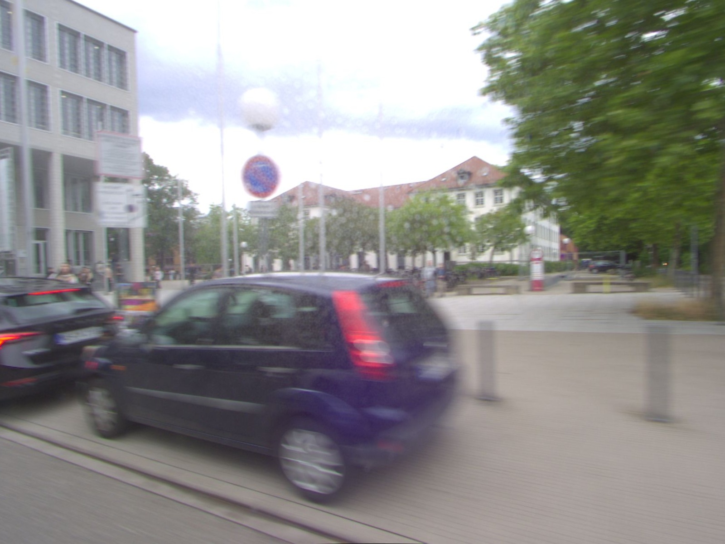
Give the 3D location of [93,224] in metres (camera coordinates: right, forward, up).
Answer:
(-22.08, 37.01, 3.73)

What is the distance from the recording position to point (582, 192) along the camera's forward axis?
10460 millimetres

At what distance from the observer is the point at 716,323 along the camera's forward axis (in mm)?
9500

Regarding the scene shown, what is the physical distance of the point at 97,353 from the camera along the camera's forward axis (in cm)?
428

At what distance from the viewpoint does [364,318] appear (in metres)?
2.92

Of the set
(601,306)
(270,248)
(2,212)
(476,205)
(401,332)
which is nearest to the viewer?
(401,332)

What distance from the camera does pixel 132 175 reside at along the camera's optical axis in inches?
319

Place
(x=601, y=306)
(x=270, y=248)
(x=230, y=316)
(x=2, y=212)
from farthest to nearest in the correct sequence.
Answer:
(x=270, y=248) → (x=2, y=212) → (x=601, y=306) → (x=230, y=316)

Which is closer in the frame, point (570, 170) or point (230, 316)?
point (230, 316)

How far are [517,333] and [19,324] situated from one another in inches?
326

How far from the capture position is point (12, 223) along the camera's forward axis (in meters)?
15.4

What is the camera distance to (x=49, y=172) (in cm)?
3445

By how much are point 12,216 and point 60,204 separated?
55.3ft

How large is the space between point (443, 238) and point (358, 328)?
24.6 metres

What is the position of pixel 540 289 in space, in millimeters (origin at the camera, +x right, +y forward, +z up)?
(9196, 22772, -898)

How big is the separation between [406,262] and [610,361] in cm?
4613

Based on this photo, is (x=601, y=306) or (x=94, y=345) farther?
(x=601, y=306)

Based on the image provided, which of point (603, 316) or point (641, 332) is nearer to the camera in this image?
point (641, 332)

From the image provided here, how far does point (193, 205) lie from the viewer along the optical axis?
2946 inches

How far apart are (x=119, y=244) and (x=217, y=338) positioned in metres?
79.6

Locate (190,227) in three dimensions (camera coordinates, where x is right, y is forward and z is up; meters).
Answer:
(-26.77, 69.94, 6.60)

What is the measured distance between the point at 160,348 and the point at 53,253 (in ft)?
124

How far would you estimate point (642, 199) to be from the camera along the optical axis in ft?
73.6
